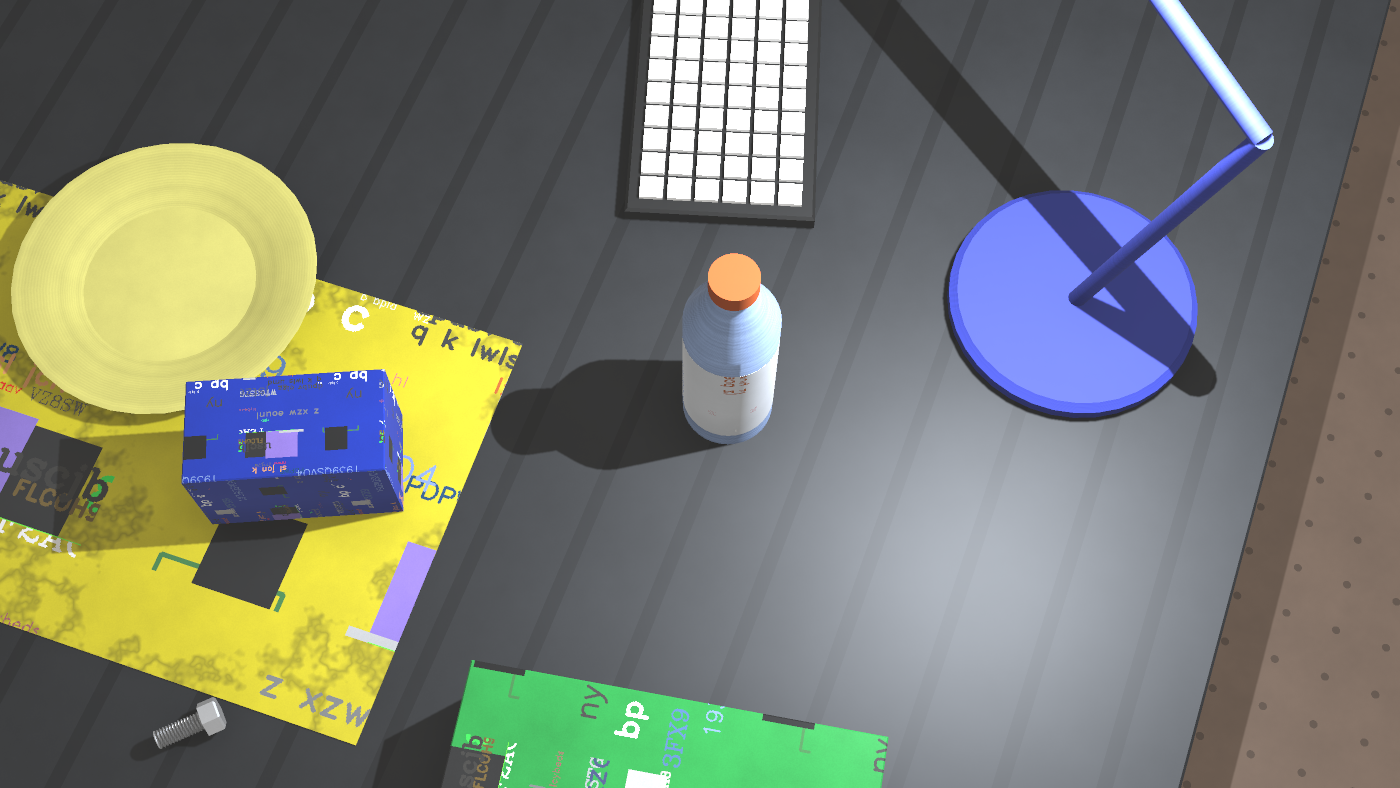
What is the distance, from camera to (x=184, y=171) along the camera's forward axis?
47.55 inches

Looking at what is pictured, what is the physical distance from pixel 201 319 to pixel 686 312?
0.352m

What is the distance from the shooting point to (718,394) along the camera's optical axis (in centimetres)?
107.2

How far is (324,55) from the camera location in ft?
4.138

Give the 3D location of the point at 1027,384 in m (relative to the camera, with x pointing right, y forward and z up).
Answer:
(0.213, 1.144, 0.006)

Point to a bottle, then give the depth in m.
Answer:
[730, 352], 1.023 m

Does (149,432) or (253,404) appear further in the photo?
(149,432)

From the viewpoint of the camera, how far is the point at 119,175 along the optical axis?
120.4cm

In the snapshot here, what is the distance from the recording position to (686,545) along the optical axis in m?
1.118

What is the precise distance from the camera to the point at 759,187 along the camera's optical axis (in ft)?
3.943

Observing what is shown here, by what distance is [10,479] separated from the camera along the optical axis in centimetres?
113.2

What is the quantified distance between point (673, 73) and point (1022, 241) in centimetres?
27.2

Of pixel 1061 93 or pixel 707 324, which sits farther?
pixel 1061 93

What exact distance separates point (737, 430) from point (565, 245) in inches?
7.37

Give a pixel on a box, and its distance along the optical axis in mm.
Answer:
(293, 446), 1060 mm

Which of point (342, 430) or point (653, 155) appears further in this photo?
point (653, 155)

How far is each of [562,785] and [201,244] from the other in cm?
46.2

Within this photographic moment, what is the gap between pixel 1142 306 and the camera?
116.7cm

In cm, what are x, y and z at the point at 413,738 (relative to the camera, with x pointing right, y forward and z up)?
(-17.4, 106.9, -20.9)
